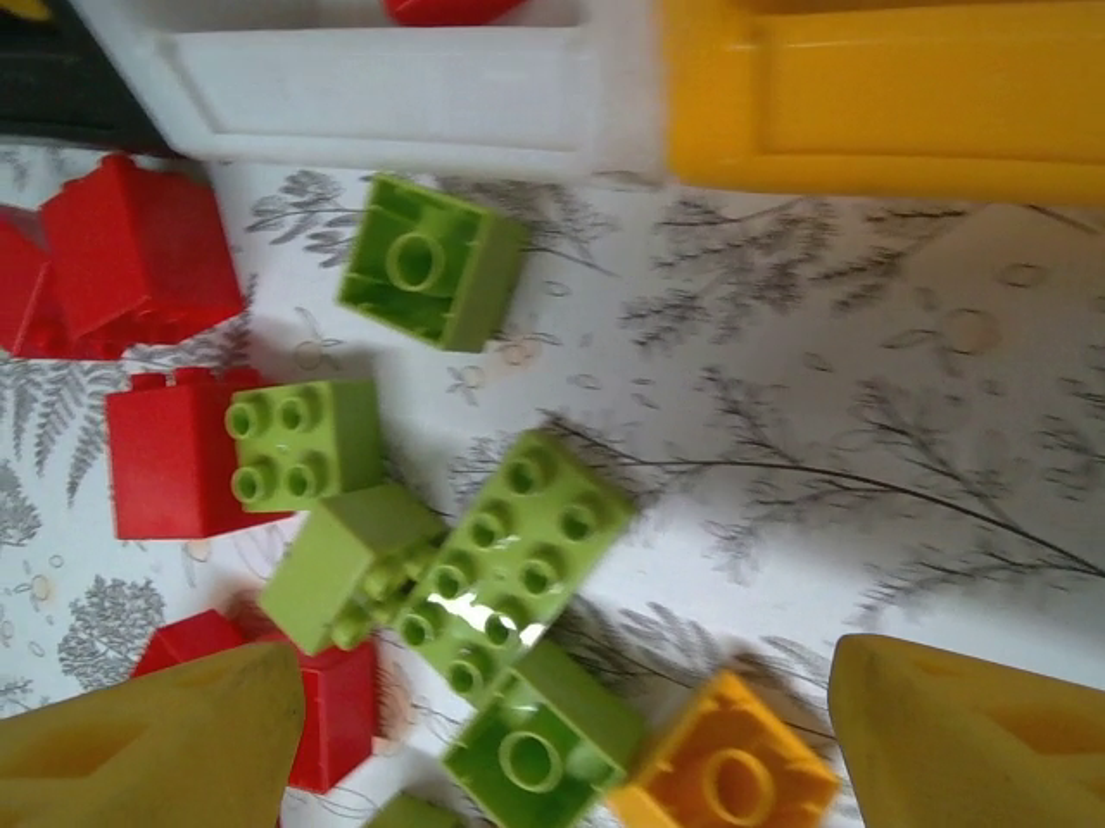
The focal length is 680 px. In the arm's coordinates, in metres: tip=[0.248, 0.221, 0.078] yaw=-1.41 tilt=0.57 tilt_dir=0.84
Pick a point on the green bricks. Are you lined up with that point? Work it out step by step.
Green bricks: at (518, 561)
Where the gripper would land: (669, 567)
Offset right in the image ≈ -0.033 m
Offset up in the image ≈ 0.001 m
Image right, in the arm's axes = (cos(yaw), sin(yaw)) = (cos(-1.41), sin(-1.41)) = (0.160, -0.987)
Image up, in the arm's axes = (-sin(yaw), cos(yaw)) = (0.987, 0.160)
Move = offset right · image right + offset up · image up = -0.033 · (0.160, -0.987) + 0.001 · (0.987, 0.160) = (-0.004, 0.033) m
Target = tip + move = (0.248, 0.221) + (-0.004, 0.033) = (0.244, 0.254) m
Length of the move = √((-0.004)² + 0.033²) = 0.033 m
Lined up (within 0.02 m)? 0.033 ≥ 0.02, so no
